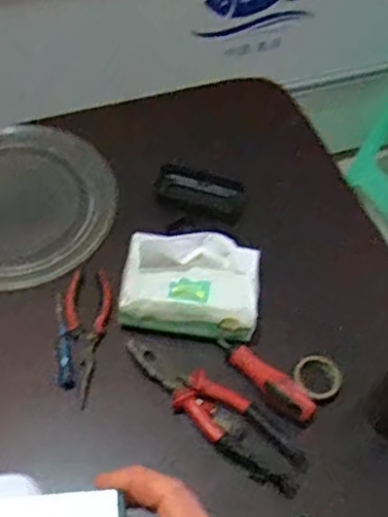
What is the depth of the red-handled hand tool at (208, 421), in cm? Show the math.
Opposite edges: (128, 339), (298, 489)
Real span across the view ~ 22.6 cm
Span in pixels = sqrt((298 - 128)**2 + (489 - 339)**2) = 227 px
Focal length ~ 620 px
Distance from the camera = focal length * real span / span in pixels = 620 * 22.6 / 227 = 61.7 cm
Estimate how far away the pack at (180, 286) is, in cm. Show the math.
Opposite edges: (119, 289), (259, 288)
Real span across the view ~ 14.8 cm
Span in pixels = sqrt((259 - 119)**2 + (289 - 288)**2) = 140 px
Distance from the camera = focal length * real span / span in pixels = 620 * 14.8 / 140 = 65.5 cm
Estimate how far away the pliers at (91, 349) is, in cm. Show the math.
Opposite edges: (107, 276), (80, 409)
Real span across the view ~ 14.5 cm
Span in pixels = sqrt((107 - 80)**2 + (409 - 276)**2) = 136 px
Distance from the camera = focal length * real span / span in pixels = 620 * 14.5 / 136 = 66.1 cm
